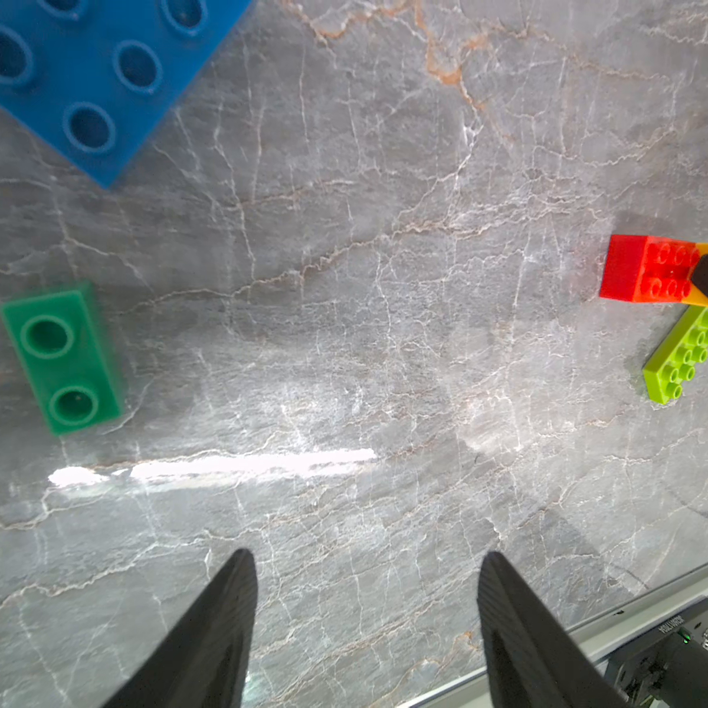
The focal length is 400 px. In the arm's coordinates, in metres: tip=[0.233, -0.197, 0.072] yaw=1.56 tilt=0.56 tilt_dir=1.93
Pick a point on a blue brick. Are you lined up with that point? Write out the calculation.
Blue brick: at (94, 75)
Going straight down, the gripper lands at: (276, 454)
Offset right in the picture: about -0.040 m
Offset up in the picture: about 0.104 m
Picture right, in the arm's axes = (cos(yaw), sin(yaw)) = (cos(1.56), sin(1.56)) = (0.011, 1.000)
Picture up, in the arm's axes = (-sin(yaw), cos(yaw)) = (-1.000, 0.011)
Move = offset right * picture right + offset up * picture up = -0.040 * (0.011, 1.000) + 0.104 * (-1.000, 0.011) = (-0.104, -0.039) m
Target = tip + move = (0.233, -0.197) + (-0.104, -0.039) = (0.129, -0.236) m
Length of the move = sqrt((-0.104)^2 + (-0.039)^2) = 0.111 m
Lined up (within 0.02 m)? 0.111 >= 0.02, so no
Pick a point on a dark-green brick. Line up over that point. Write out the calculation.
Dark-green brick: at (61, 358)
Going straight down, the gripper lands at: (276, 454)
Offset right in the picture: about -0.056 m
Offset up in the picture: about 0.047 m
Picture right, in the arm's axes = (cos(yaw), sin(yaw)) = (cos(1.56), sin(1.56)) = (0.011, 1.000)
Picture up, in the arm's axes = (-sin(yaw), cos(yaw)) = (-1.000, 0.011)
Move = offset right * picture right + offset up * picture up = -0.056 * (0.011, 1.000) + 0.047 * (-1.000, 0.011) = (-0.048, -0.055) m
Target = tip + move = (0.233, -0.197) + (-0.048, -0.055) = (0.185, -0.252) m
Length of the move = sqrt((-0.048)^2 + (-0.055)^2) = 0.073 m
Lined up to begin with (within 0.02 m)? 0.073 >= 0.02, so no
